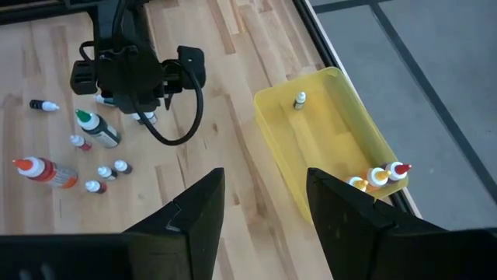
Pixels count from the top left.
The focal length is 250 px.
Q: Before grasping the white cap at (x=92, y=185), what lateral and vertical alignment move is needed, in meters? Roughly is fine.
A: Left: 0.26 m, then down: 0.16 m
Q: how far ahead along the gripper direction is the translucent yellow tray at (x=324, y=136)
I need it in meters. Roughly is fine.
A: 0.38 m
Q: What's the forward offset of the white cap at (x=92, y=185) from the fingertips along the tool axis, in meters? Roughly is fine.
A: 0.26 m
Q: How far does the TCP still need to travel forward to reach the level of the small bottle at (x=42, y=170), in meters? Roughly is fine.
A: 0.23 m
Q: Should the hand be moved left or right to match up with the translucent yellow tray?
A: Right
Q: How far should you strafe to line up with the small bottle at (x=42, y=170), in meters? Roughly is fine.
A: Left: 0.31 m
